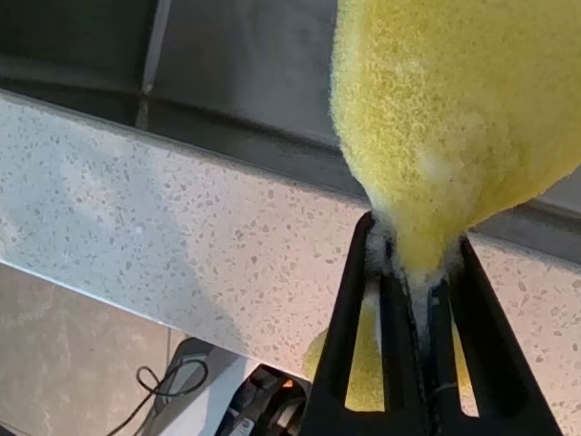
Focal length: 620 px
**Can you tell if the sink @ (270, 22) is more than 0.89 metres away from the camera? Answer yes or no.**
no

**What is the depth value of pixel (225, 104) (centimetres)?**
roughly 58.3 centimetres

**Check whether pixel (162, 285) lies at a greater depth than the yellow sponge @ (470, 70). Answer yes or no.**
yes

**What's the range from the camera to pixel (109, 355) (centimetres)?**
roughly 147.2 centimetres

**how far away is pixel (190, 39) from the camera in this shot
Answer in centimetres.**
roughly 58.9 centimetres

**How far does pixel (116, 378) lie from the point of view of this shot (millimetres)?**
roughly 1464 millimetres

